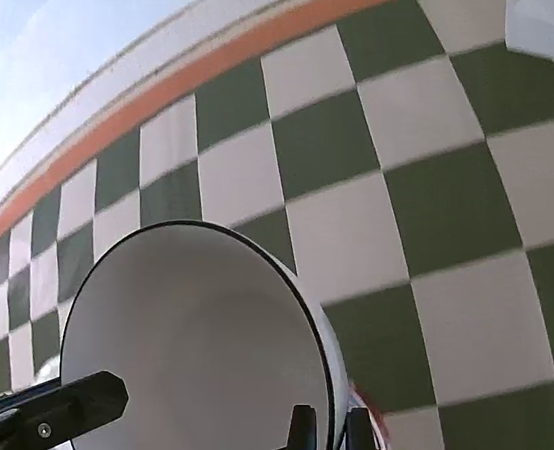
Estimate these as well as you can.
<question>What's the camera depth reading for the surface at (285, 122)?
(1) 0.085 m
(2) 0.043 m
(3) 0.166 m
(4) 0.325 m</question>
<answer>4</answer>
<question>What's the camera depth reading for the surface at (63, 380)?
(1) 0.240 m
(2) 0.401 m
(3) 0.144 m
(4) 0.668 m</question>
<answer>3</answer>
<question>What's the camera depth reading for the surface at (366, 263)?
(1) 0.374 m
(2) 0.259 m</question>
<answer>2</answer>
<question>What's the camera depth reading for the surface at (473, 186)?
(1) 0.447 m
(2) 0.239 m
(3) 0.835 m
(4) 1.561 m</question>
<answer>2</answer>
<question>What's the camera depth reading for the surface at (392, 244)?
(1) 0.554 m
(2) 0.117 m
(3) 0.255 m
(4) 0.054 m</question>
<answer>3</answer>
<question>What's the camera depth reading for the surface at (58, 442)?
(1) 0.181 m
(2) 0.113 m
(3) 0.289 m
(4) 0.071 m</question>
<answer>2</answer>
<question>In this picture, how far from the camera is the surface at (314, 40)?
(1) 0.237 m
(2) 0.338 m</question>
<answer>2</answer>
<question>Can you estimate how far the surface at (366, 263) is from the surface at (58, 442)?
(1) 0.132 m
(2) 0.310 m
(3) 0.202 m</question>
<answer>3</answer>
